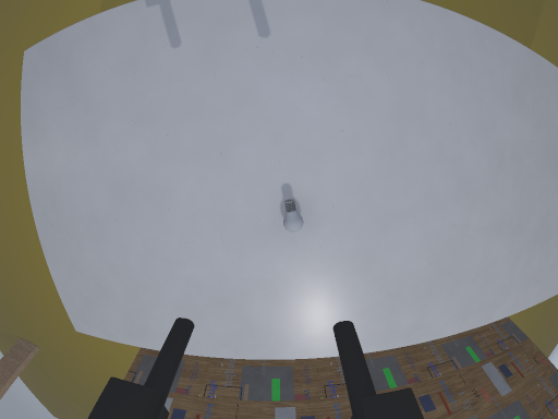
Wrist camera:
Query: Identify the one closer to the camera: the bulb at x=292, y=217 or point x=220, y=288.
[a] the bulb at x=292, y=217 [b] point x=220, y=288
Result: [a] the bulb at x=292, y=217
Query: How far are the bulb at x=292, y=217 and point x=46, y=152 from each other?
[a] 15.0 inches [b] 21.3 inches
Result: [a] 15.0 inches
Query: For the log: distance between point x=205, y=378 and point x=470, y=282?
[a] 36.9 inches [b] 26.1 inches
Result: [b] 26.1 inches
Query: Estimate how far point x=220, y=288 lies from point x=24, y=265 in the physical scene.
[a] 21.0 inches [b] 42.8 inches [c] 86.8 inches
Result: [c] 86.8 inches
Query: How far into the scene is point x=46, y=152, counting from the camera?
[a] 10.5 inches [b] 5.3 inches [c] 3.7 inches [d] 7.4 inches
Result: [a] 10.5 inches
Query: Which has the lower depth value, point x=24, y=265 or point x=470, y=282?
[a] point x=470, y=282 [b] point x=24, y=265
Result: [a] point x=470, y=282
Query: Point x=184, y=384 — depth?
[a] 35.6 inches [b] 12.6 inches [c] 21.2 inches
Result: [c] 21.2 inches
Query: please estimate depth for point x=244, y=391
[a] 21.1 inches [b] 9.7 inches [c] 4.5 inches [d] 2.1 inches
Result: [a] 21.1 inches
